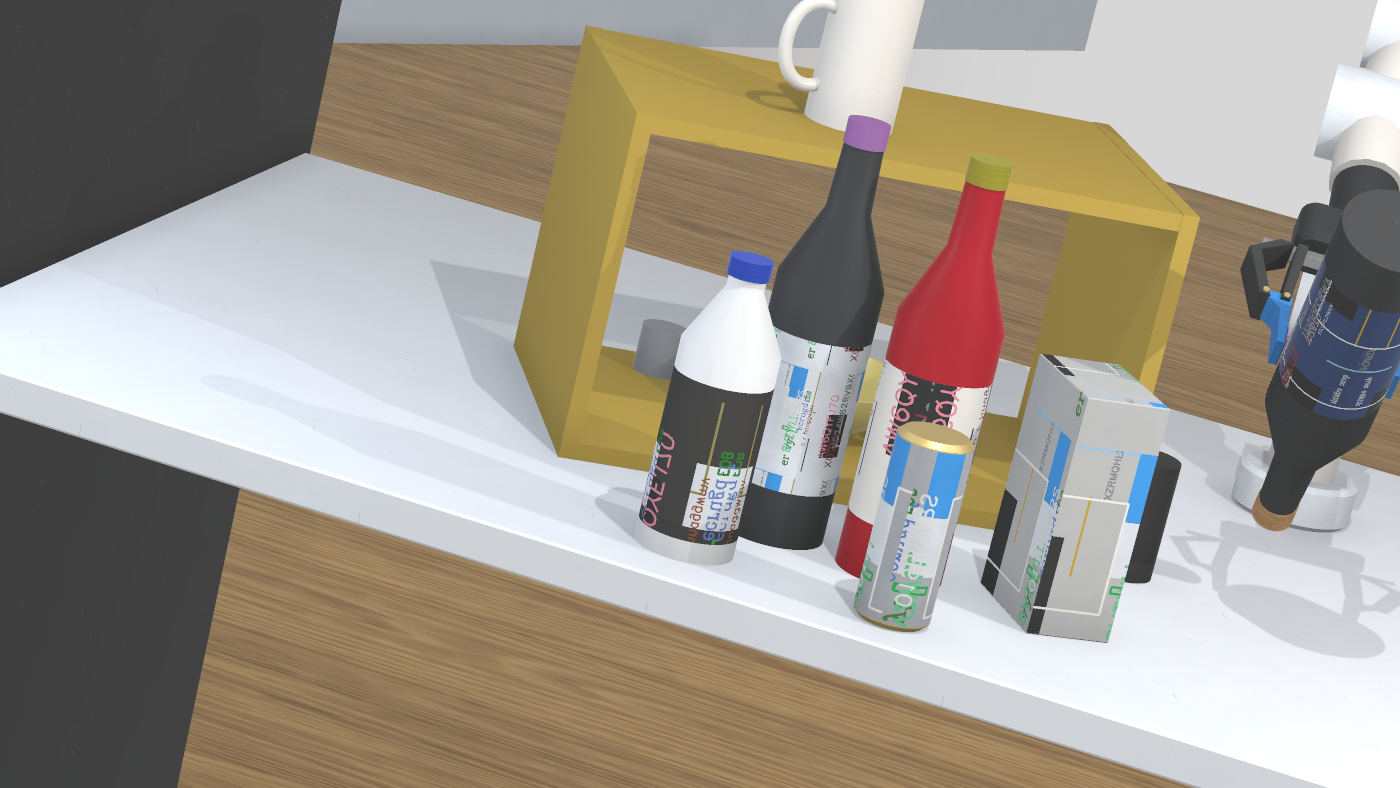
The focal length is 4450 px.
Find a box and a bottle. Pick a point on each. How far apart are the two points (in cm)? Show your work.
Box: pixel (1074, 498), depth ≈ 300.8 cm
Bottle: pixel (820, 351), depth ≈ 305.0 cm
Difference across the image ≈ 19.8 cm
Depth difference = 305.0 - 300.8 = 4.2 cm
Total distance = sqrt(difference across the image^2 + depth difference^2) = sqrt(19.8^2 + 4.2^2) = 20.2 cm
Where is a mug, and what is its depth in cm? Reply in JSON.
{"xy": [854, 58], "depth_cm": 319.0}
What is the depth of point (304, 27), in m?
3.756
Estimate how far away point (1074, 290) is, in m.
3.419
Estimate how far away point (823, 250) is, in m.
3.044
